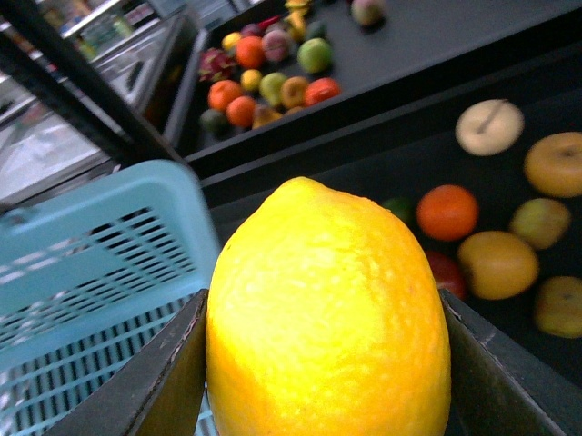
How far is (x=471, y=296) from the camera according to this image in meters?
0.477

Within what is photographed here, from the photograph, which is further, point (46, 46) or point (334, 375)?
point (46, 46)

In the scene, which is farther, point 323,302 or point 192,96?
point 192,96

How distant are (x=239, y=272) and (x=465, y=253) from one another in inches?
17.20

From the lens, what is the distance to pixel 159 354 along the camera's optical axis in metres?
0.071

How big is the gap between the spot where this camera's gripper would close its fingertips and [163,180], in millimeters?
201

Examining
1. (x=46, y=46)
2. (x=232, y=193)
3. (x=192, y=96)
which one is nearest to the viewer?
(x=46, y=46)

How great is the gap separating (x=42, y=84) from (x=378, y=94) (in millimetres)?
616

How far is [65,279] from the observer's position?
32.7cm

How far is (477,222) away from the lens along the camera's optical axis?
1.752ft

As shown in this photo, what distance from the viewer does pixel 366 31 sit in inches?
39.53

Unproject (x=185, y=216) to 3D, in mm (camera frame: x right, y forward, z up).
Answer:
(-74, 254, 4)

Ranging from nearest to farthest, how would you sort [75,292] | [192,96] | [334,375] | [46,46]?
[334,375] < [75,292] < [46,46] < [192,96]

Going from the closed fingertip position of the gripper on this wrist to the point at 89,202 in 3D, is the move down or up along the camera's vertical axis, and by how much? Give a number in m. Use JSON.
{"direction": "up", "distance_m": 0.037}

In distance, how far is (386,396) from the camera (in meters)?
0.069

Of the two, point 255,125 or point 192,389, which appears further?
point 255,125

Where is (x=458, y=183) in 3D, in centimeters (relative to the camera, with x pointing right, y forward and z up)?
(27.2, 58.4, 6.4)

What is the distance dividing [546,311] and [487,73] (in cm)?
48.5

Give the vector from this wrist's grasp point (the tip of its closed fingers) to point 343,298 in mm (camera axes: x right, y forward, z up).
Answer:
(3, -27, 7)

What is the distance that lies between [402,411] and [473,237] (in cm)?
43.9

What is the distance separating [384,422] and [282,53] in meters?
1.180

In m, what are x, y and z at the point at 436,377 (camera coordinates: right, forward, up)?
(0.031, 0.076, -0.033)

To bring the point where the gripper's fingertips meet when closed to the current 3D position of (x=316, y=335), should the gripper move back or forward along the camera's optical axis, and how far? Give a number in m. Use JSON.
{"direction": "back", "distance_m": 0.029}

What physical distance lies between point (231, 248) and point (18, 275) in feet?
1.010

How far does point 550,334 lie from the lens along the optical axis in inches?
16.47

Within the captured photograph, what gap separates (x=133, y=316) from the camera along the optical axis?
16.24 inches

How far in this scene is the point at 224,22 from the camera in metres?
1.398
